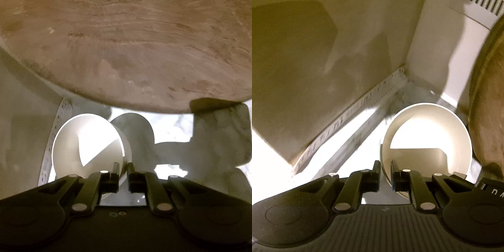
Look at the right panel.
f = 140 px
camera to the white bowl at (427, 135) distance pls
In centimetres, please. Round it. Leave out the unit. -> 17
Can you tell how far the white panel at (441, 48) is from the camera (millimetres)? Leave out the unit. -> 177
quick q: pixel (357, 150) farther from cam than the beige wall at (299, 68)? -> yep
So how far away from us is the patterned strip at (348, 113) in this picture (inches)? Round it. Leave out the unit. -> 7
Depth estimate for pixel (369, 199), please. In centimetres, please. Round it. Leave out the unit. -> 17
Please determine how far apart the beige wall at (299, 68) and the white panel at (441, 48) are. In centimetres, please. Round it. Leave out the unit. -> 19
